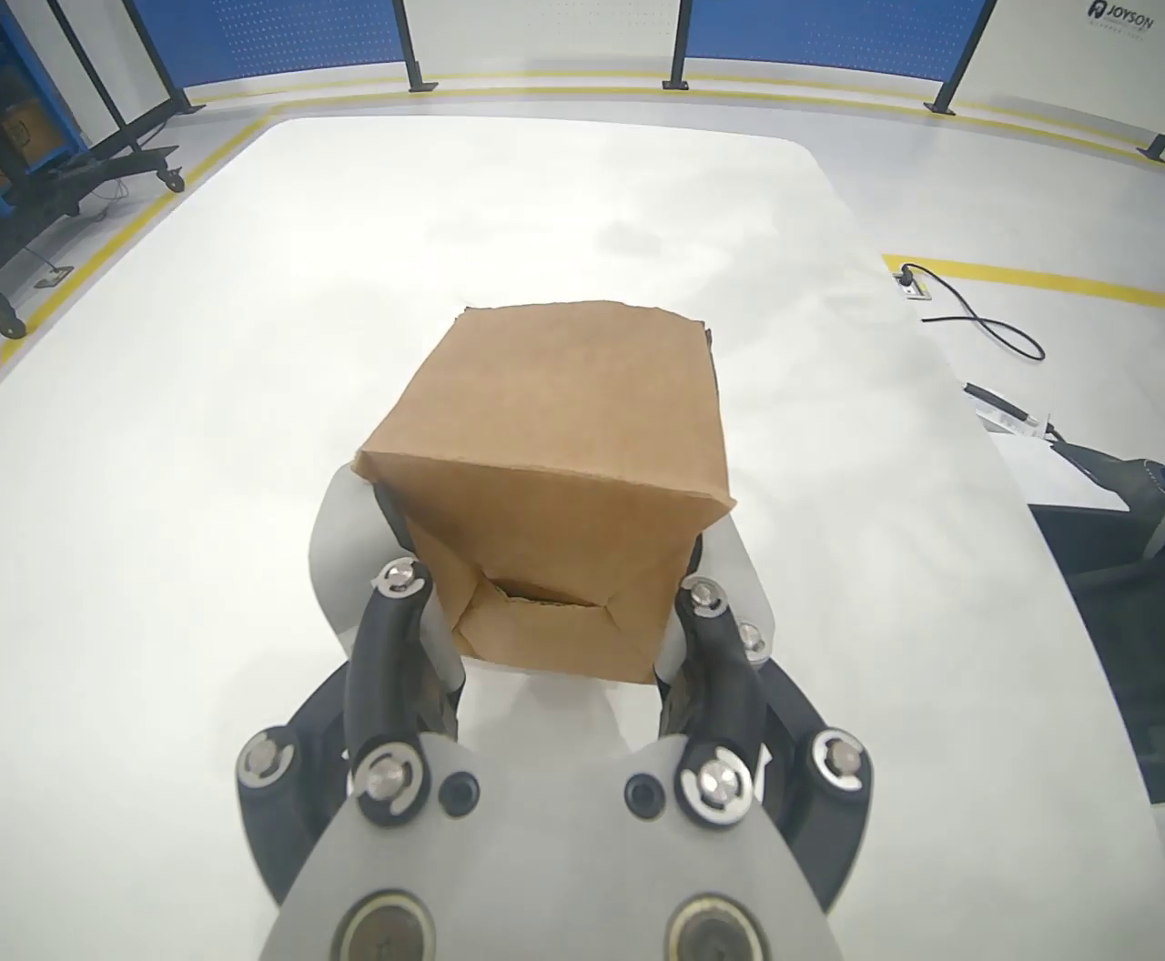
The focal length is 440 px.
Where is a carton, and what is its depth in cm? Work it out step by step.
Location: (555, 438)
Edges: (354, 458), (734, 507)
Apparent span = √((734 − 354)² + (507 − 458)²) = 383 px
Physical span ≈ 7.9 cm
Distance from the camera = focal length × physical span / apparent span = 440 × 7.9 / 383 = 9.1 cm
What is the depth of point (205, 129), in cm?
220.3
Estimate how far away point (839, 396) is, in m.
0.242
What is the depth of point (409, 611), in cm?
8.0
